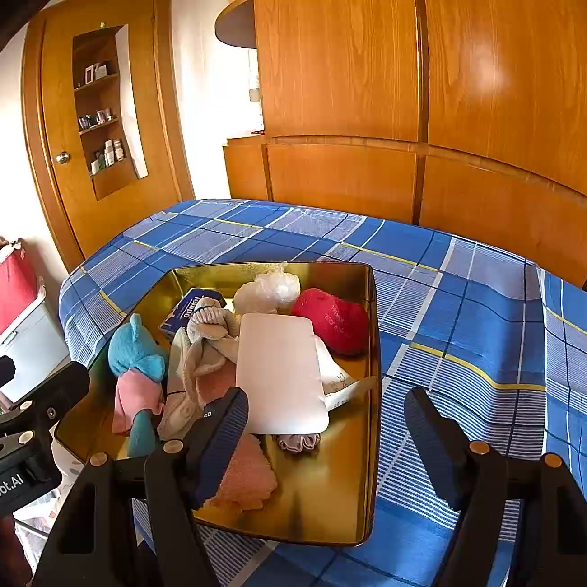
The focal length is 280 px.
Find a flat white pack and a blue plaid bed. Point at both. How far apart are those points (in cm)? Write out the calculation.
Flat white pack: pixel (280, 370), depth ≈ 18.3 cm
Blue plaid bed: pixel (490, 316), depth ≈ 30.2 cm
Difference across the image ≈ 23.7 cm
Depth difference = 30.2 - 18.3 = 11.9 cm
Straight-line distance = sqrt(difference across the image^2 + depth difference^2) = sqrt(23.7^2 + 11.9^2) = 26.5 cm
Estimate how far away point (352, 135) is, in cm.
45.8
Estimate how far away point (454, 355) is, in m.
0.260
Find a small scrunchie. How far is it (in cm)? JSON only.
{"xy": [298, 440], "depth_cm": 18.6}
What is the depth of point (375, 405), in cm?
18.0
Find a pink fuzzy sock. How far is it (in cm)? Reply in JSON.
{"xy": [246, 474], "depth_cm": 15.9}
